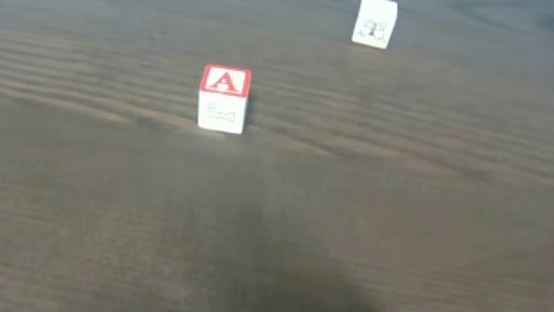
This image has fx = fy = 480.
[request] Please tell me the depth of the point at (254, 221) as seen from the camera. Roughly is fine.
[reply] 0.27 m
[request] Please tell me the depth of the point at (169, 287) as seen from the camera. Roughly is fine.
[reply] 0.23 m
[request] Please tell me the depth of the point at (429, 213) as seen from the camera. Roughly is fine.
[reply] 0.29 m
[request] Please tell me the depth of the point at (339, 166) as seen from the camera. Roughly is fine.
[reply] 0.31 m
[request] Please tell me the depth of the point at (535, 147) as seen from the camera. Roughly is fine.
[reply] 0.36 m
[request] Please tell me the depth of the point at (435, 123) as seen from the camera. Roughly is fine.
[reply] 0.36 m
